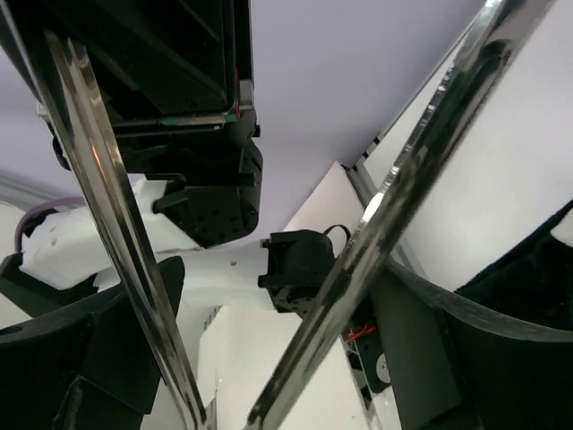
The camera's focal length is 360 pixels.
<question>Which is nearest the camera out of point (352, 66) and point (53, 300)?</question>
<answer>point (53, 300)</answer>
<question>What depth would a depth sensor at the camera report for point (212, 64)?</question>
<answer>11.9 centimetres</answer>
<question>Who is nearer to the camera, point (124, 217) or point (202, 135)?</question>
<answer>point (124, 217)</answer>
